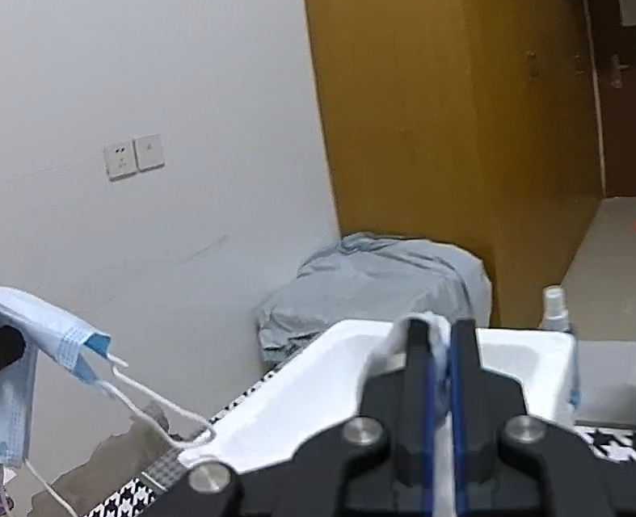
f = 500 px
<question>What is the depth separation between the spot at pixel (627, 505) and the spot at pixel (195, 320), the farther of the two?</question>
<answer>About 131.1 cm.</answer>
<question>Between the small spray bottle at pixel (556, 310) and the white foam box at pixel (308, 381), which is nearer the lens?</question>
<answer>The white foam box.</answer>
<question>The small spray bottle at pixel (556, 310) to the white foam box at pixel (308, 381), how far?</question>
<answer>About 23.8 cm.</answer>
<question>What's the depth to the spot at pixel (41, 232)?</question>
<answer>About 101.3 cm.</answer>
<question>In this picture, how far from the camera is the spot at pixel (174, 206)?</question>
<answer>About 129.8 cm.</answer>
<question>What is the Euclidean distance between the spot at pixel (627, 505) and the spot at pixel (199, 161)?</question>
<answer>About 137.8 cm.</answer>
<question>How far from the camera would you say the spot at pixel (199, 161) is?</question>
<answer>About 134.6 cm.</answer>
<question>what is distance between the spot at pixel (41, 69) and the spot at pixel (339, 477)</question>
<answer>About 119.2 cm.</answer>
